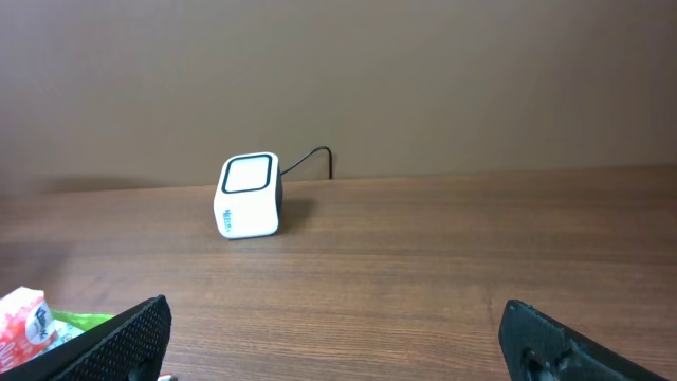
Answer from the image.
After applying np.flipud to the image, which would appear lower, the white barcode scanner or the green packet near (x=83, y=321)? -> the white barcode scanner
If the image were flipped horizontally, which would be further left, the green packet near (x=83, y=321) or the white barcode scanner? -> the white barcode scanner
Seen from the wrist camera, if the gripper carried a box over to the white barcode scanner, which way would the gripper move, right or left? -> left
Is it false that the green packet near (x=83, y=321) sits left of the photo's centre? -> no
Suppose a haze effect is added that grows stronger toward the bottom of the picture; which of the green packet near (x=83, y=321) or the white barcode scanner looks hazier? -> the green packet
